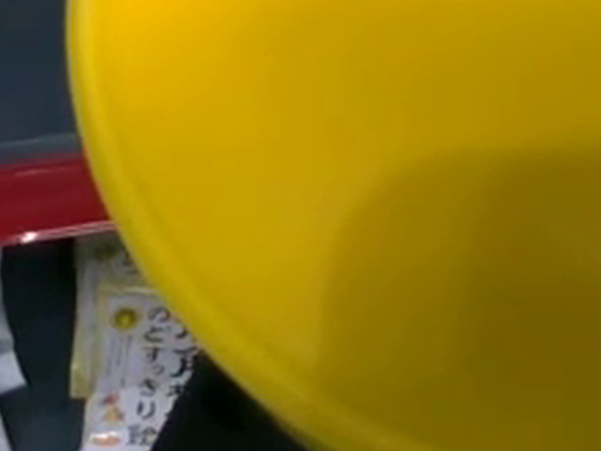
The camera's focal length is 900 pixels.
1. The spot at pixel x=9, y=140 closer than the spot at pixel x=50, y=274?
yes
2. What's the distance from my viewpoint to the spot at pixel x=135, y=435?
I'd say 29.7 inches.
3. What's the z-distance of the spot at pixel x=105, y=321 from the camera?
I'd estimate 31.9 inches.
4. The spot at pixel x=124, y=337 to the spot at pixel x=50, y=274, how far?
Straight line: 4.6 inches.
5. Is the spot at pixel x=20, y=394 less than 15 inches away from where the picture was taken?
no
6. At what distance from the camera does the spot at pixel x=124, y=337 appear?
It's about 31.6 inches away.
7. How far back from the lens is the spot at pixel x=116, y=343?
About 31.4 inches.
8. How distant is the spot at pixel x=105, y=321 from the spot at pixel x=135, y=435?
It's about 4.3 inches.
